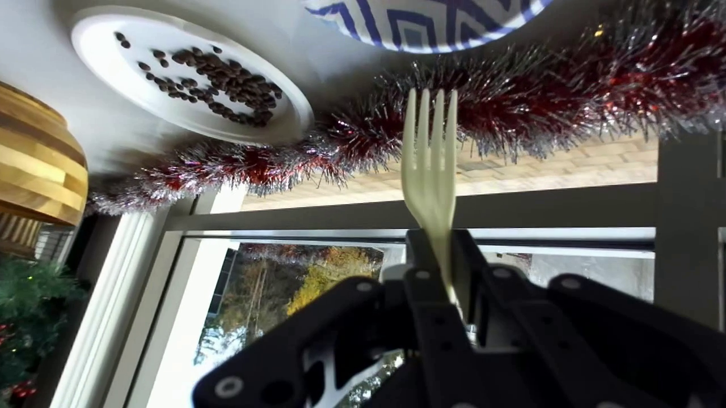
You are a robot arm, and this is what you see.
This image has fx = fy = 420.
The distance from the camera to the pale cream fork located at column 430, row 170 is 173 millimetres.
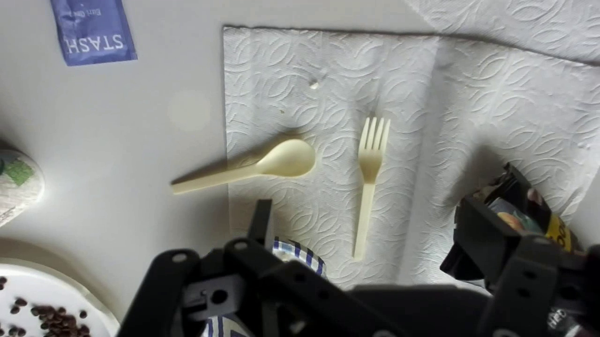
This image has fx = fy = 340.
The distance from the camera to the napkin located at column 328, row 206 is 335 millimetres.
